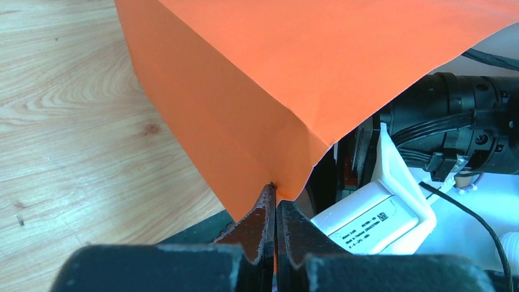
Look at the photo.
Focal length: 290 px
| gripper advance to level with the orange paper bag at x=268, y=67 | 2.7 centimeters |
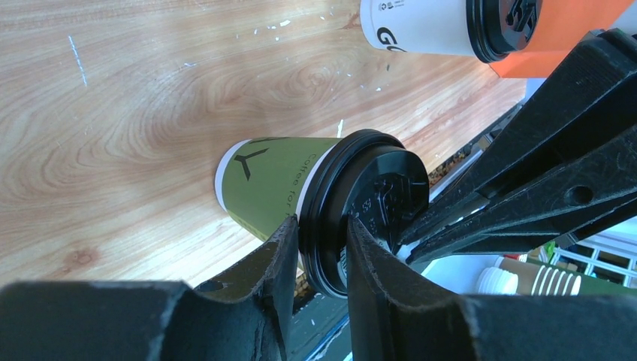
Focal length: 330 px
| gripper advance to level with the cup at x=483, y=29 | 13.5 centimeters |
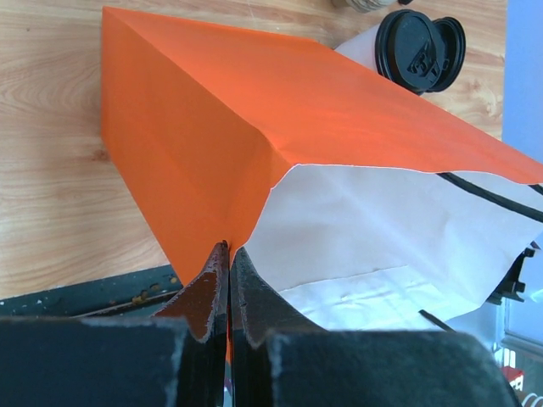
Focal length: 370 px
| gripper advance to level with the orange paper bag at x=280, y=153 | 0.8 centimeters |
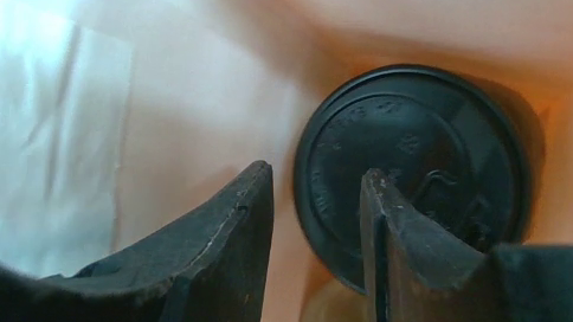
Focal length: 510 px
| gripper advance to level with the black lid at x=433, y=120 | 3.1 centimeters |
